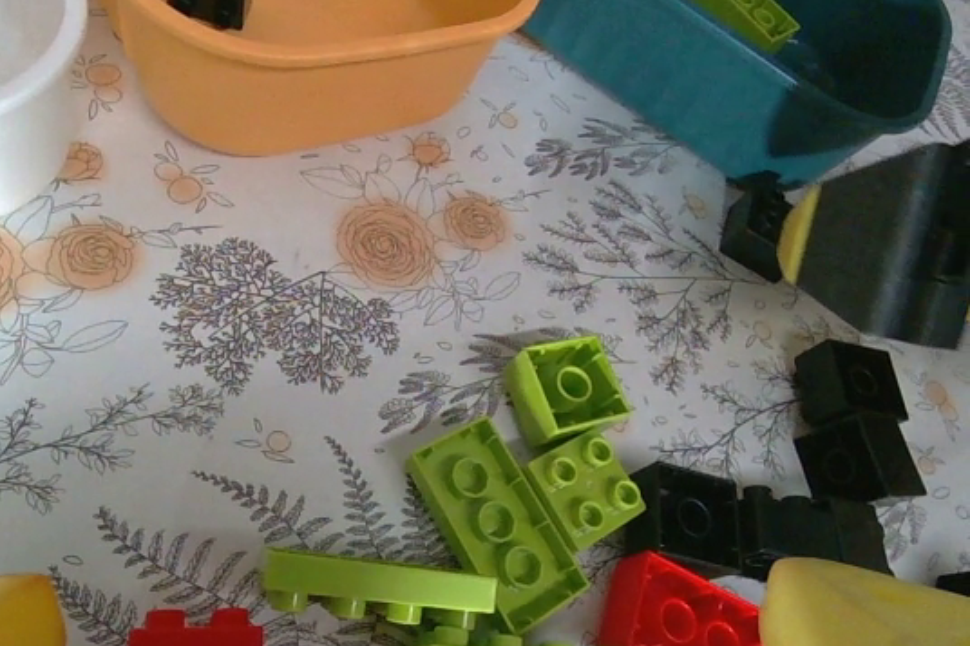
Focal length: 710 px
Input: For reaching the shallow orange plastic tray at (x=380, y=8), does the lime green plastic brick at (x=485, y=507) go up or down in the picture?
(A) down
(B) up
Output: B
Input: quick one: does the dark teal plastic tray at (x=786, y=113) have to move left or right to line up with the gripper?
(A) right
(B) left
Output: B
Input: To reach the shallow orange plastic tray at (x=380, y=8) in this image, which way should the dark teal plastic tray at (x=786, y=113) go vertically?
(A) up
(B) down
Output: A
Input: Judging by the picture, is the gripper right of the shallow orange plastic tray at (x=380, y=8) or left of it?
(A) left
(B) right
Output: B
